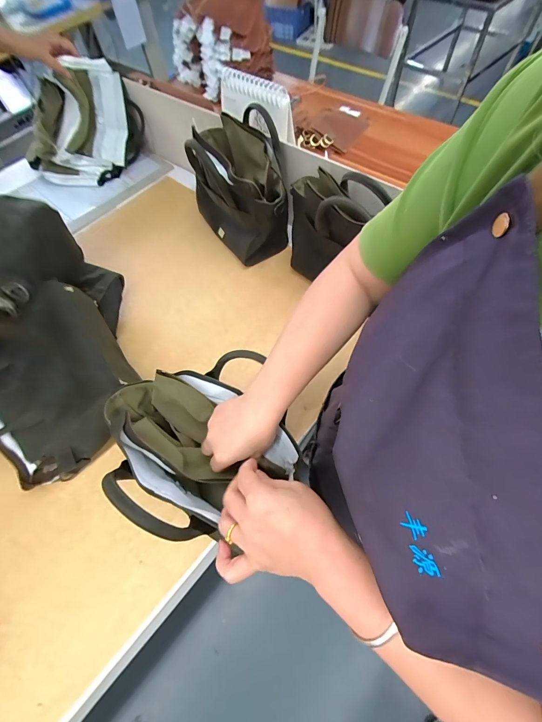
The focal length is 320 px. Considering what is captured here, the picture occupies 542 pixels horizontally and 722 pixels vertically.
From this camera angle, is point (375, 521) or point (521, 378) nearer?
point (521, 378)

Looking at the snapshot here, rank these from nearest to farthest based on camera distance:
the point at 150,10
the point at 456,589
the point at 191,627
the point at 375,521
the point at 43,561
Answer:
the point at 456,589 → the point at 375,521 → the point at 43,561 → the point at 191,627 → the point at 150,10

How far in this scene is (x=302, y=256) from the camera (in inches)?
25.91

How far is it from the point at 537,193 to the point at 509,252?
0.03 metres

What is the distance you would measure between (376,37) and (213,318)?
138.0cm

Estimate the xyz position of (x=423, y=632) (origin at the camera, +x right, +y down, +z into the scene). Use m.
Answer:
(0.092, 0.164, 0.190)

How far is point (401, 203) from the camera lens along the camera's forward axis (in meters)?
0.26

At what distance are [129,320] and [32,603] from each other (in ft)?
1.61

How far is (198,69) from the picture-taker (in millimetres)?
1053

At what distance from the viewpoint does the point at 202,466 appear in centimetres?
41.6

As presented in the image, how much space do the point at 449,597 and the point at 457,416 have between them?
0.11m

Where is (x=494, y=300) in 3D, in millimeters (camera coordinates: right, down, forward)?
(115, -31, 162)

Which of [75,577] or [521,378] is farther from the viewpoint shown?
[75,577]

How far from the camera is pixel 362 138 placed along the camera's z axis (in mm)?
905

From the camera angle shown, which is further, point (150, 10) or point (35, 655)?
point (150, 10)

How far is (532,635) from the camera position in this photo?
5.89 inches

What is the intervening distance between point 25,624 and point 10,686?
2.52 inches

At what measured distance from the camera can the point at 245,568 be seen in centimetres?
27.9

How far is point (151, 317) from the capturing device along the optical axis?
0.67m

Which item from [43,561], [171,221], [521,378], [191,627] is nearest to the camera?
[521,378]

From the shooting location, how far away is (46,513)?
1.685ft

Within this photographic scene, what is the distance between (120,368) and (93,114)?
0.73m

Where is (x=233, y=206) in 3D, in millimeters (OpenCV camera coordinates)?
(-74, -308, 628)
